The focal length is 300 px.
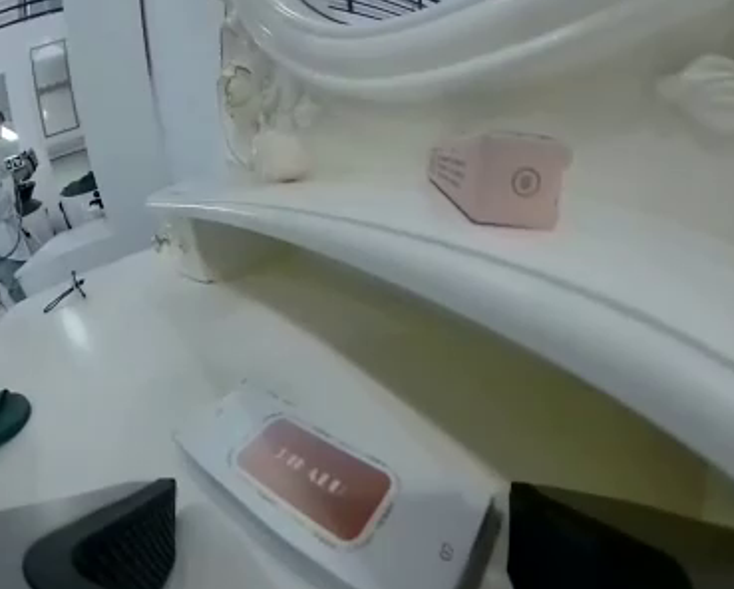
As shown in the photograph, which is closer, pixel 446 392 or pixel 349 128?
pixel 446 392

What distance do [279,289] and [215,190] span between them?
0.108 metres

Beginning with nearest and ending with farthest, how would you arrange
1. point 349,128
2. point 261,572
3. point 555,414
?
point 261,572 → point 555,414 → point 349,128

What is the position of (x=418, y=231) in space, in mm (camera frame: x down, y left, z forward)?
(-15, -12, 72)

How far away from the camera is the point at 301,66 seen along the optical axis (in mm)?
211

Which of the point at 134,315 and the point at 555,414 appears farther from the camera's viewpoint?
the point at 134,315

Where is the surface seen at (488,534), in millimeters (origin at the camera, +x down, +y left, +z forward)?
(80, -44, 81)

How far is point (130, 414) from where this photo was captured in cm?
12.8

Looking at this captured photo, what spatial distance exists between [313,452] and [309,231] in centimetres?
7.9

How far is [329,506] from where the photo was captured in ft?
0.265

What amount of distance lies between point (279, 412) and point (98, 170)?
43.37 inches

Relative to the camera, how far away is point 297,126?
0.263m

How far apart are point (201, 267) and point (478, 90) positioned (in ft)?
0.899

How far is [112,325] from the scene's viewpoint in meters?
0.221

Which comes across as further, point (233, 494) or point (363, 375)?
point (363, 375)

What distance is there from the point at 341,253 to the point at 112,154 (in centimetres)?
111.5

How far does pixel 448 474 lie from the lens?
102 mm

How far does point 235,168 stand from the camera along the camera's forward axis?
0.372m

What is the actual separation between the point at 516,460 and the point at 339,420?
80 millimetres

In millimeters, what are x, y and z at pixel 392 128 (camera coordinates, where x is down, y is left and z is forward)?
(-109, -18, 190)

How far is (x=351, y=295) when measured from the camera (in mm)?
243

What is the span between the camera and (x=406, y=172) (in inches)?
7.57

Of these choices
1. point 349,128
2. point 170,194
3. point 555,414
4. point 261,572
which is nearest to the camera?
point 261,572
